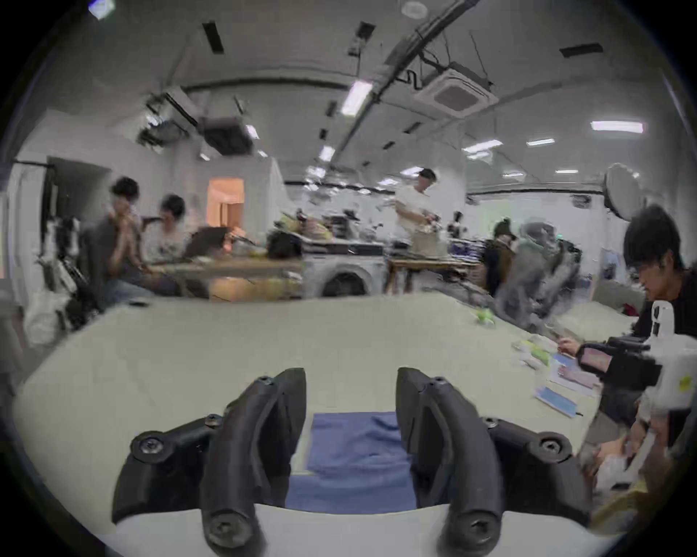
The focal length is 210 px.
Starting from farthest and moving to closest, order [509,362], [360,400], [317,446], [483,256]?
[483,256], [509,362], [360,400], [317,446]

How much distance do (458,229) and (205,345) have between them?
14.878ft

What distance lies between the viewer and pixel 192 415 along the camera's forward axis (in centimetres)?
29.1

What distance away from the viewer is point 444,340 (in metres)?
0.704

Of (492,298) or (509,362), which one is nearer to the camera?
(509,362)

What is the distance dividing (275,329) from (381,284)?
934 millimetres

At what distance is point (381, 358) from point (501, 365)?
0.402 m

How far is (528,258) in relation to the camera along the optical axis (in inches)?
40.27

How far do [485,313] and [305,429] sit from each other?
3.122 feet

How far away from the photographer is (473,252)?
75.82 inches

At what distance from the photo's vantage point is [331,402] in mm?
410

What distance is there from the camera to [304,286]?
1390mm

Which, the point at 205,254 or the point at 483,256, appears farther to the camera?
the point at 483,256

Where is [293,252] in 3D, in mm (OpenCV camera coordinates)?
(-344, -171, 1259)

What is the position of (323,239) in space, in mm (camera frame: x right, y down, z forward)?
(-186, -299, 1506)

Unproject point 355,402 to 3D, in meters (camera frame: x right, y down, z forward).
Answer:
(0.016, 0.278, 0.415)

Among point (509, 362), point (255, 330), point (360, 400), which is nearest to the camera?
point (360, 400)

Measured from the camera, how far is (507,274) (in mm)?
1267

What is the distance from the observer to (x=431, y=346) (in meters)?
0.663

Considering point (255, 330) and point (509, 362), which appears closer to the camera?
point (509, 362)

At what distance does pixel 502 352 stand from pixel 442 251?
115.9cm

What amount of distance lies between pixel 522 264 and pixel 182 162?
23.632 ft

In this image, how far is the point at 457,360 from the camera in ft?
1.856
